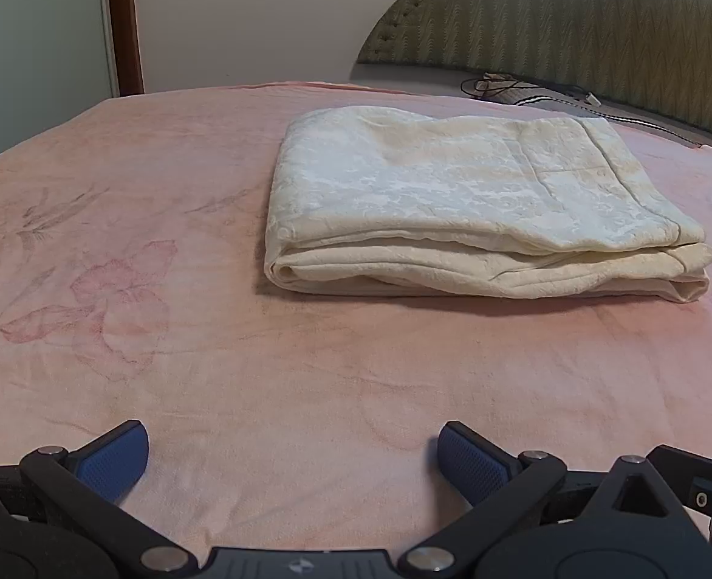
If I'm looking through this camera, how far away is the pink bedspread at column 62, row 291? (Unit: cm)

Around 19.0cm

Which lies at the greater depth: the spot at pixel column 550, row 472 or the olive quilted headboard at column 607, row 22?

The olive quilted headboard at column 607, row 22

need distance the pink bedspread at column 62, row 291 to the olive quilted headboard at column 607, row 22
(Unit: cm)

Around 163.6cm

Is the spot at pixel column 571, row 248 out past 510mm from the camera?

Nope

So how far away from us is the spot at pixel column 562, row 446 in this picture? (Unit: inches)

Around 5.7in

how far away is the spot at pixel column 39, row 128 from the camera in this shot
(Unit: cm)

Around 88.5cm

